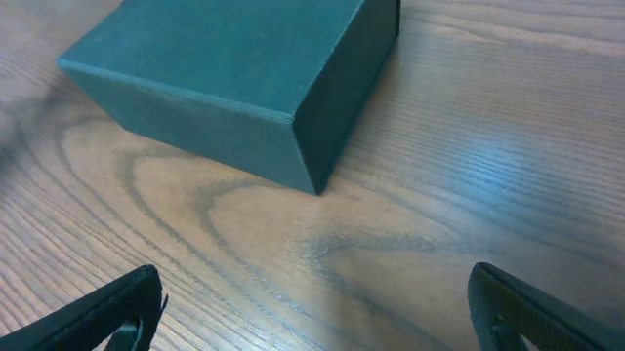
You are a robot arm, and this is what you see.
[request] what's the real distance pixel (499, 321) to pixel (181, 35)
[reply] 22.8 centimetres
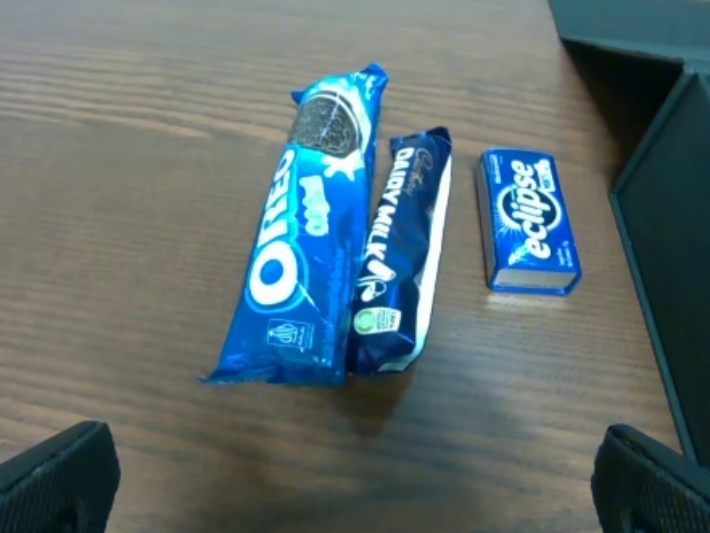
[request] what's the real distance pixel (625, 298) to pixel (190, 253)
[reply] 21.1 centimetres
